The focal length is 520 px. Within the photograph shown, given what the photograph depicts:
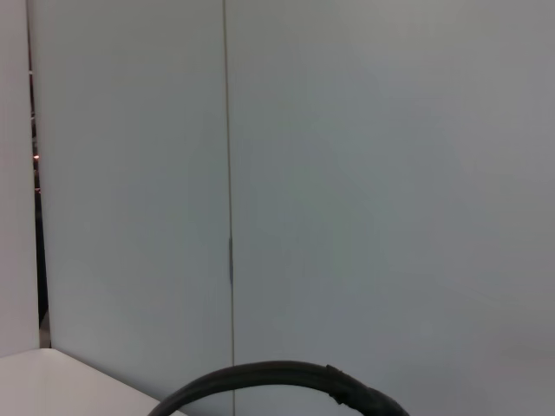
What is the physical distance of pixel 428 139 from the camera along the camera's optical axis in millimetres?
404

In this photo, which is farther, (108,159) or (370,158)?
(108,159)

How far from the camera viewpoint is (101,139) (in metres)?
0.678

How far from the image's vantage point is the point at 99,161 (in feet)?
2.248

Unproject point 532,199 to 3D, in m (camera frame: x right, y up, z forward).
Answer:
(0.169, 0.006, 0.360)

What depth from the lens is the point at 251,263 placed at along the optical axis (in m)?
0.535

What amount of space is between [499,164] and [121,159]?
0.452m

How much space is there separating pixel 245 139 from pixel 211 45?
10.6 centimetres

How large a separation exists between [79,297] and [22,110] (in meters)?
0.278

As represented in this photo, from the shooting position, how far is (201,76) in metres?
0.555

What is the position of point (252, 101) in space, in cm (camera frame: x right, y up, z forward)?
(-3.0, 10.5, 51.4)

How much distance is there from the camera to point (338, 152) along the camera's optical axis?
17.97 inches

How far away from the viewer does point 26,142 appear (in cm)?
76.0

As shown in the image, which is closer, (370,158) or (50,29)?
(370,158)

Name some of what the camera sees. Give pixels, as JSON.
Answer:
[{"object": "handle", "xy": [277, 375]}]

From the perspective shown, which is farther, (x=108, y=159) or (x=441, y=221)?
(x=108, y=159)

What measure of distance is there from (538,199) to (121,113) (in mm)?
481

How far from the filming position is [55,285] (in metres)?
0.795
